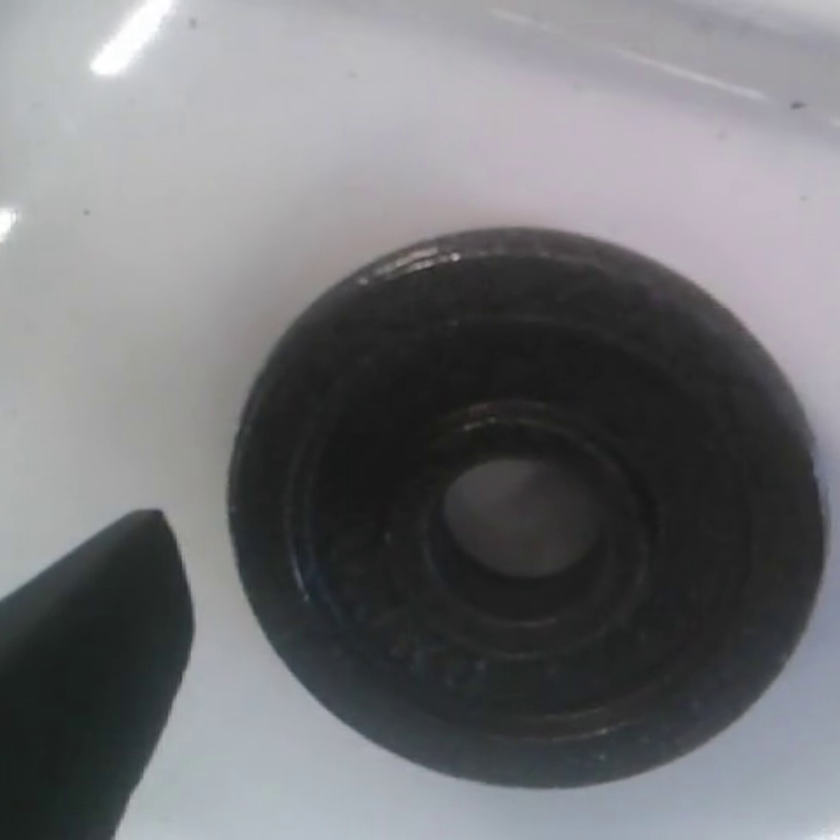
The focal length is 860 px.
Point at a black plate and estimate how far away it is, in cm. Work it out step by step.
Pixel: (524, 508)
Edge pixels: (230, 507), (821, 507)
Size in the image = 821 - 230 = 591 px
Physical size ~ 8.8 cm
Distance from the camera = focal length * physical size / size in the image = 860 * 8.8 / 591 = 12.8 cm
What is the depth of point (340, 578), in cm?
13.3
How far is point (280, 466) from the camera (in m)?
0.130
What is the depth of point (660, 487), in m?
0.128
